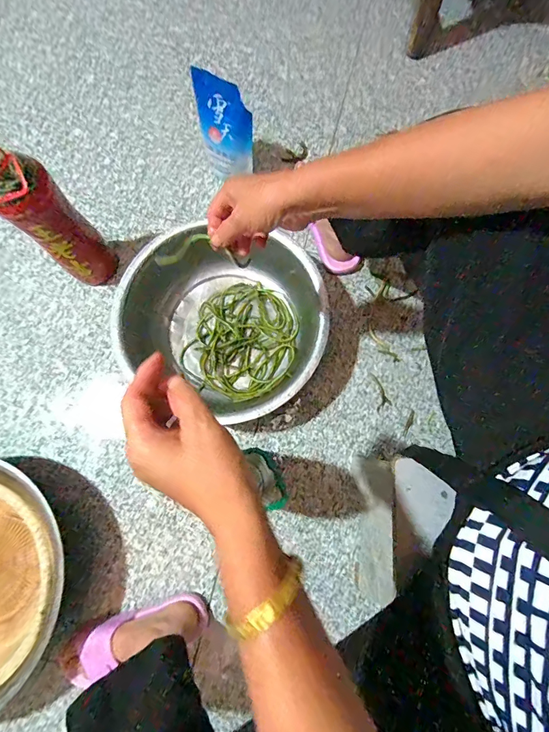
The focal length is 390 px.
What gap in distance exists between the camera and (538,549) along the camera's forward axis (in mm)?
269

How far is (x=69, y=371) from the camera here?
0.713 metres

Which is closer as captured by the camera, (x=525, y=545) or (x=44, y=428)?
(x=525, y=545)

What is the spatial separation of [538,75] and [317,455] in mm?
940

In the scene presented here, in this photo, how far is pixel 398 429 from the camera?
683 millimetres

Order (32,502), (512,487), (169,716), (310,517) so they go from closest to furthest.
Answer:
(512,487) < (169,716) < (32,502) < (310,517)

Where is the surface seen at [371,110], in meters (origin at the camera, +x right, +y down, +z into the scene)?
(0.205, -0.536, 0.813)

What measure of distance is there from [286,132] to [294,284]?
36.3cm

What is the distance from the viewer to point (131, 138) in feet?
2.660

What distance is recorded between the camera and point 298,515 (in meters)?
0.656

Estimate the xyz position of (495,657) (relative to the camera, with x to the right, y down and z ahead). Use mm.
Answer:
(157, 207, 275)

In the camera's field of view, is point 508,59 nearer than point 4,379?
No

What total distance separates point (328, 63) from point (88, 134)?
20.89 inches

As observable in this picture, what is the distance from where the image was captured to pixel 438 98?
0.802m

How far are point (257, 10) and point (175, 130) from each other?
34.7 centimetres

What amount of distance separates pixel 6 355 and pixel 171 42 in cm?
75.7

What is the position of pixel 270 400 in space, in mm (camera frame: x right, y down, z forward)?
(-7, 55, 606)

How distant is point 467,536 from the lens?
327mm

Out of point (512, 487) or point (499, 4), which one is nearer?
point (512, 487)

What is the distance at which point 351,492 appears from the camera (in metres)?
0.653

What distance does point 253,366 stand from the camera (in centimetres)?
70.2

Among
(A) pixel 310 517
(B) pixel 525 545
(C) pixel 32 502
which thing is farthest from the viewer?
(A) pixel 310 517

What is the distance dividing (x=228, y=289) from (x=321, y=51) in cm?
57.0
